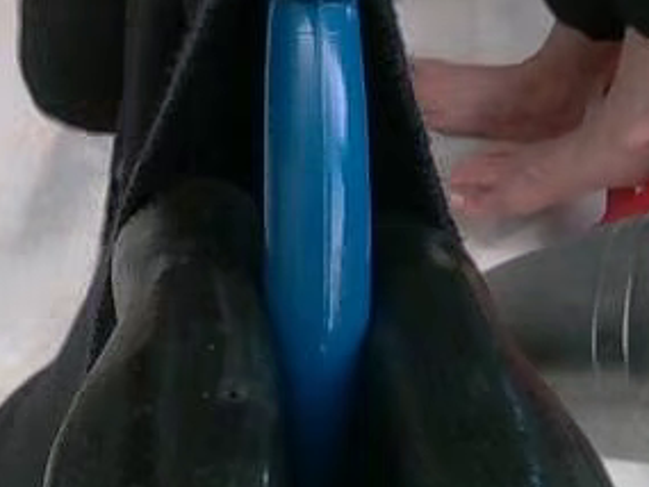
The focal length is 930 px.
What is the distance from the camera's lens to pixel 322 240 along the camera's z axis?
2.79 inches

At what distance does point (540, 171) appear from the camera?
3.032 feet

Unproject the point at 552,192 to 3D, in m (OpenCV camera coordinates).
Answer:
(0.220, -0.052, 0.934)

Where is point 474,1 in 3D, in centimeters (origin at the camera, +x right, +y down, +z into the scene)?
(18.6, -30.2, 114.9)

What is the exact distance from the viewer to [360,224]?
7.3 centimetres

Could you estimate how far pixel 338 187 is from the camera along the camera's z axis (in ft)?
0.24

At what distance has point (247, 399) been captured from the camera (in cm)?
6.2

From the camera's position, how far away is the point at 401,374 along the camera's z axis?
0.07 metres

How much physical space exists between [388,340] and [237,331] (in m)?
0.01

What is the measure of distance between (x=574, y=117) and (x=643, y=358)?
656 millimetres

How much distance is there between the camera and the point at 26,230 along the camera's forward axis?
34.60 inches

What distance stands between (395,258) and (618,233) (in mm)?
328

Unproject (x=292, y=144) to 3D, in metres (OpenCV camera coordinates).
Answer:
(-0.003, -0.008, 0.072)

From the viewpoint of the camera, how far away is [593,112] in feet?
2.92

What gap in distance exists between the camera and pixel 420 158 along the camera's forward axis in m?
0.09
